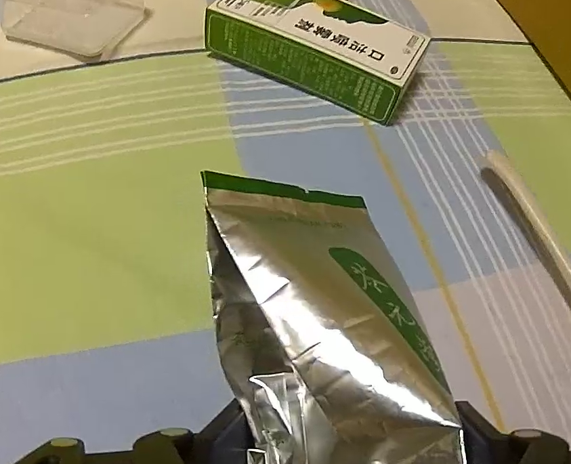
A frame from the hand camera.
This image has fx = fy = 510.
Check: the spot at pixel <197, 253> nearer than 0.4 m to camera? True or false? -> True.
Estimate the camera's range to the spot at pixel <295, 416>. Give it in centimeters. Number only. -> 12.6
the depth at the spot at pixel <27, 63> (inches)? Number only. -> 10.4
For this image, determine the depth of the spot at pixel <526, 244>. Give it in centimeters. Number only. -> 22.8
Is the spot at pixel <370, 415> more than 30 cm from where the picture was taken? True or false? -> False.
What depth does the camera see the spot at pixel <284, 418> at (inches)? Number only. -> 5.0
